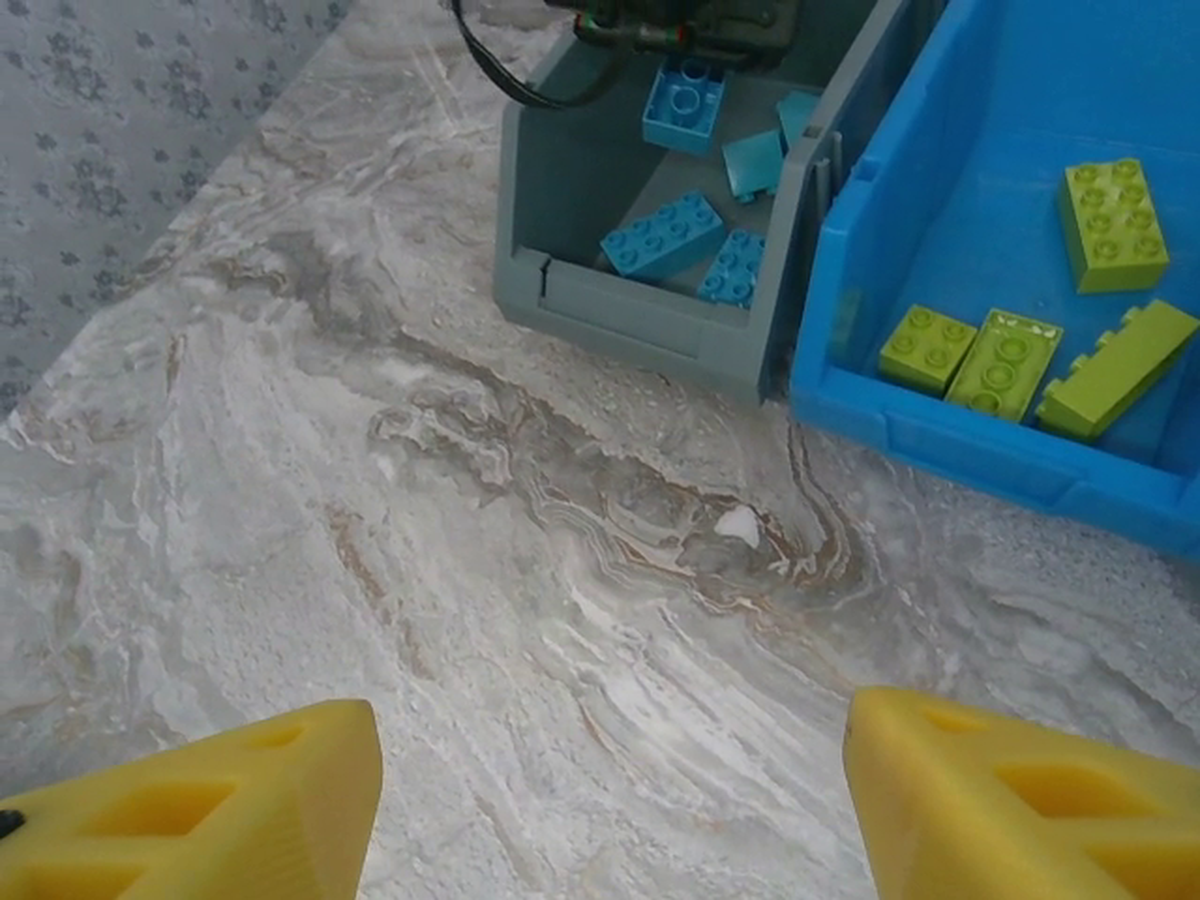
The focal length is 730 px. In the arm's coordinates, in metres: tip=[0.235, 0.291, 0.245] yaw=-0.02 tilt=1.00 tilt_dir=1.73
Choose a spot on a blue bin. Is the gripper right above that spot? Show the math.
Blue bin: pixel (1022, 89)
Going straight down, the gripper lands at: (775, 829)
Error right in the picture ≈ 0.176 m
Error up in the picture ≈ 0.334 m
Picture right, in the arm's axes = (cos(yaw), sin(yaw)) = (cos(-0.02), sin(-0.02)) = (1.000, -0.020)
Picture up, in the arm's axes = (-sin(yaw), cos(yaw)) = (0.020, 1.000)
Move = error right × picture right + error up × picture up = 0.176 × (1.000, -0.020) + 0.334 × (0.020, 1.000) = (0.183, 0.330) m
Target = tip + move = (0.235, 0.291) + (0.183, 0.330) = (0.418, 0.621) m
Length of the move = √(0.183² + 0.330²) = 0.377 m
Lined up (within 0.02 m)? 0.377 ≥ 0.02, so no
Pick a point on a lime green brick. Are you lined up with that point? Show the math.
Lime green brick: pixel (1107, 207)
Going straight down, the gripper lands at: (775, 829)
Error right in the picture ≈ 0.191 m
Error up in the picture ≈ 0.252 m
Picture right, in the arm's axes = (cos(yaw), sin(yaw)) = (cos(-0.02), sin(-0.02)) = (1.000, -0.020)
Picture up, in the arm's axes = (-sin(yaw), cos(yaw)) = (0.020, 1.000)
Move = error right × picture right + error up × picture up = 0.191 × (1.000, -0.020) + 0.252 × (0.020, 1.000) = (0.196, 0.248) m
Target = tip + move = (0.235, 0.291) + (0.196, 0.248) = (0.431, 0.539) m
Length of the move = √(0.196² + 0.248²) = 0.316 m
Lined up (within 0.02 m)? 0.316 ≥ 0.02, so no
